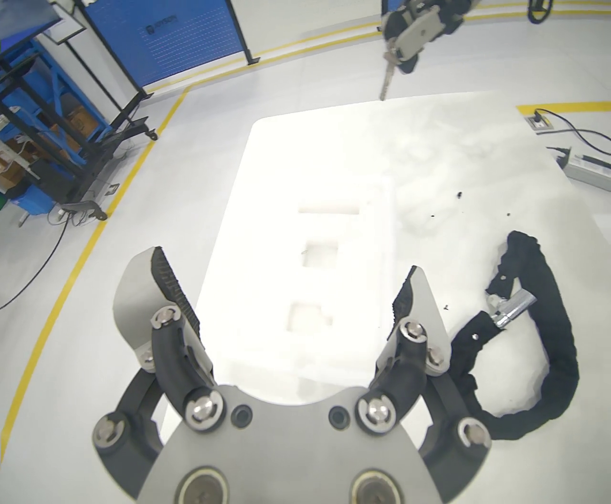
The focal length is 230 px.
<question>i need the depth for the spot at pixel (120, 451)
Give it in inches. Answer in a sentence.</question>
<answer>The camera sees the spot at pixel (120, 451) at a depth of 2.3 inches.</answer>
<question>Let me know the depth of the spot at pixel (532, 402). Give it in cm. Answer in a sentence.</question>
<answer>Looking through the camera, the spot at pixel (532, 402) is about 21.1 centimetres away.</answer>
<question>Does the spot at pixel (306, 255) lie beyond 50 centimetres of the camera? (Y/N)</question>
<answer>N</answer>
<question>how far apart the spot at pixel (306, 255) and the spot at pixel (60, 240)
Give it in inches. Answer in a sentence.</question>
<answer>From the spot at pixel (306, 255) to the spot at pixel (60, 240) it is 91.4 inches.</answer>
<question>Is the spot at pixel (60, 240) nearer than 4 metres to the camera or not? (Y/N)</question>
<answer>Y</answer>
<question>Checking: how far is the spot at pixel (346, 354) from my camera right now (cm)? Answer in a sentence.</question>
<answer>The spot at pixel (346, 354) sits 24.2 centimetres from the camera.</answer>
